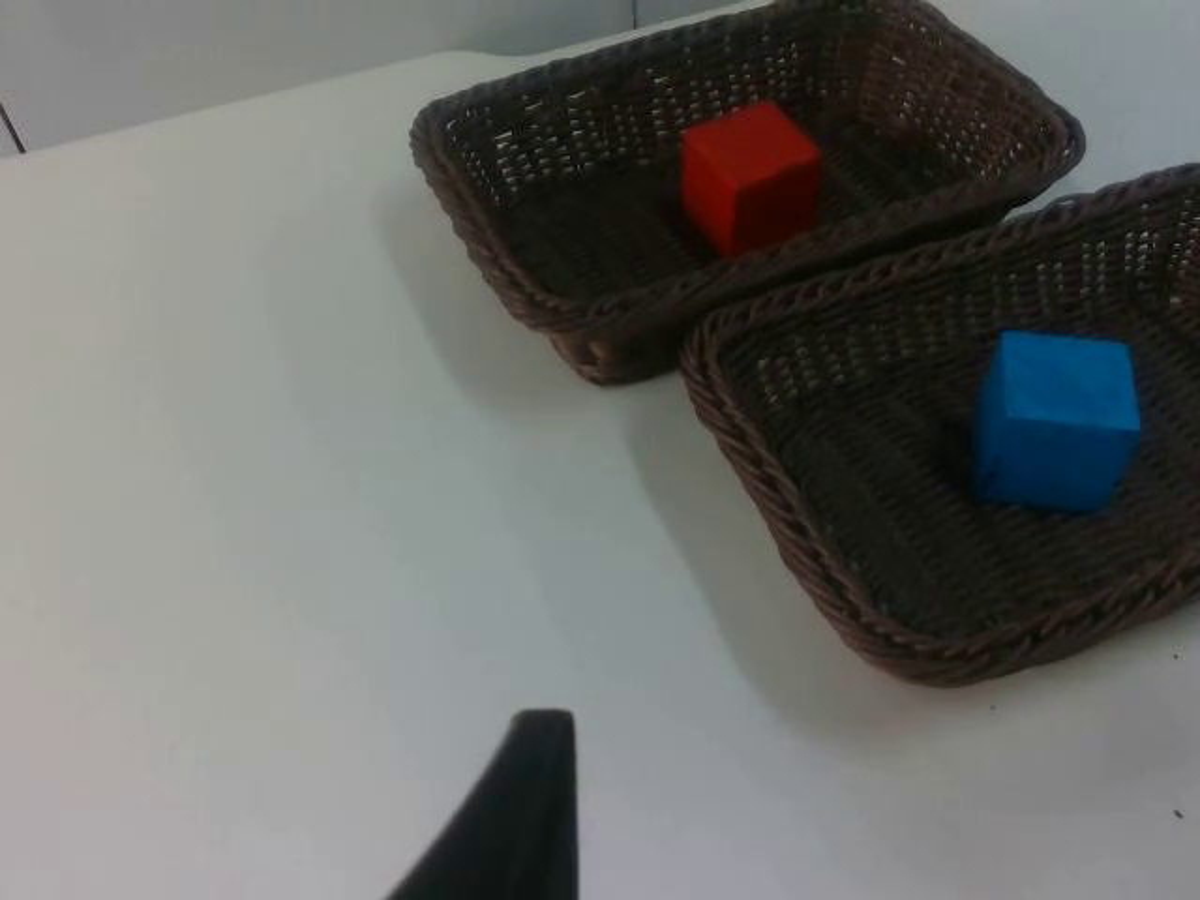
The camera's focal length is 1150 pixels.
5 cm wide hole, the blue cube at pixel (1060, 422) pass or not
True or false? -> false
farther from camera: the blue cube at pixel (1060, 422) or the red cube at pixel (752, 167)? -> red cube
